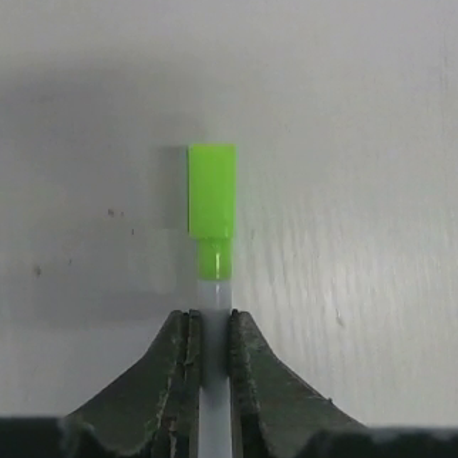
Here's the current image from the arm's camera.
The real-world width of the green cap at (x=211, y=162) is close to 1.1 centimeters.
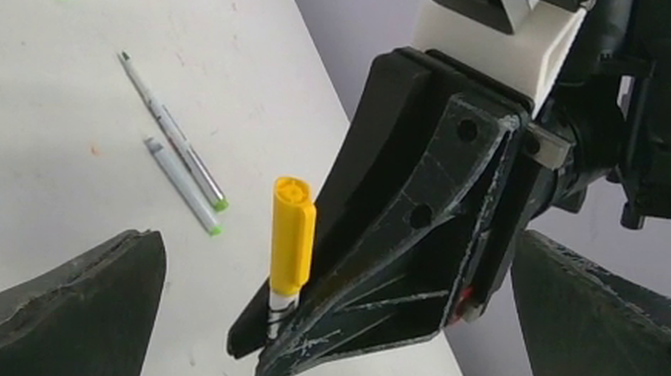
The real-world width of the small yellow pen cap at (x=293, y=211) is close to 1.3 centimeters.
